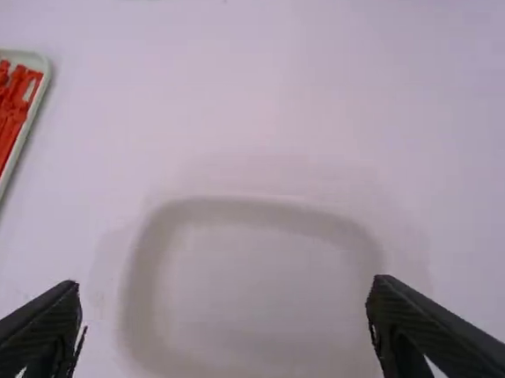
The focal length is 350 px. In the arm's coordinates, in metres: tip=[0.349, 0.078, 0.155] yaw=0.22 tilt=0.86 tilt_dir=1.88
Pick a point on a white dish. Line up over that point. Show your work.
White dish: at (250, 281)
Going straight down, the gripper lands at: (253, 309)
Offset right in the picture ≈ -0.002 m
Offset up in the picture ≈ 0.020 m
Picture right, in the arm's axes = (cos(yaw), sin(yaw)) = (cos(0.22), sin(0.22)) = (0.976, 0.218)
Picture up, in the arm's axes = (-sin(yaw), cos(yaw)) = (-0.218, 0.976)
Move = offset right × picture right + offset up × picture up = -0.002 × (0.976, 0.218) + 0.020 × (-0.218, 0.976) = (-0.006, 0.019) m
Goal = tip + move = (0.349, 0.078) + (-0.006, 0.019) = (0.343, 0.097) m
Length of the move = √((-0.006)² + 0.019²) = 0.01992 m
Lined up before moving (within 0.02 m)? 0.01992 < 0.02, so yes
